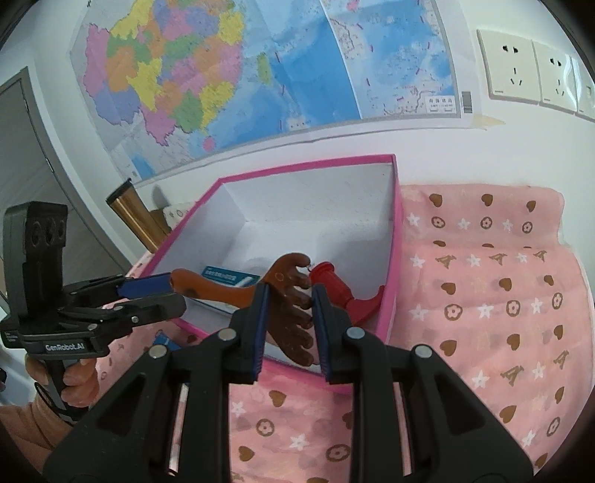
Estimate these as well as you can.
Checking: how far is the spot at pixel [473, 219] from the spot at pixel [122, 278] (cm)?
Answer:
42.1 cm
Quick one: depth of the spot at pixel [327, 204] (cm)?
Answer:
33.5 cm
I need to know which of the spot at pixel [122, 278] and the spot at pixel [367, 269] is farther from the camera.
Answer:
The spot at pixel [367, 269]
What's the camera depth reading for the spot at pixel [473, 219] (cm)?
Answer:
23.7 cm
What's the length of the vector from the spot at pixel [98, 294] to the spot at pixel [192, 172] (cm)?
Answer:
37.3 cm
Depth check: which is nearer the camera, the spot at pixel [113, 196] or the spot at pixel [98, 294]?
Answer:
The spot at pixel [98, 294]
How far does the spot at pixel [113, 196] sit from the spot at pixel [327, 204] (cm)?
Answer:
48.5 cm
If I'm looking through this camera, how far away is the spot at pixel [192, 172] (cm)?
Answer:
46.6 cm
